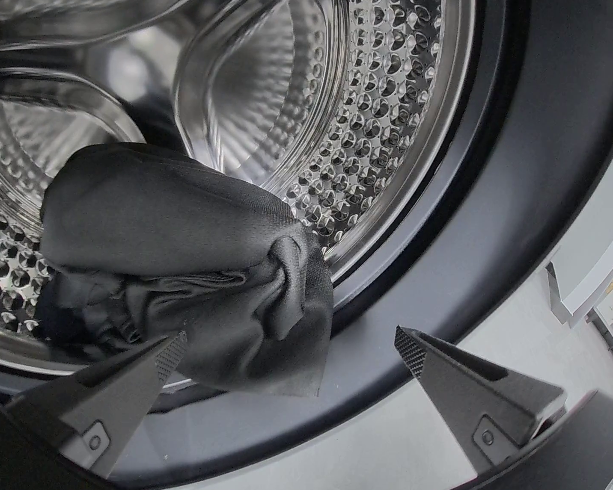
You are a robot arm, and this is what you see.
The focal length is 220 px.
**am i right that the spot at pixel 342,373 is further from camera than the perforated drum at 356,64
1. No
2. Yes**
1

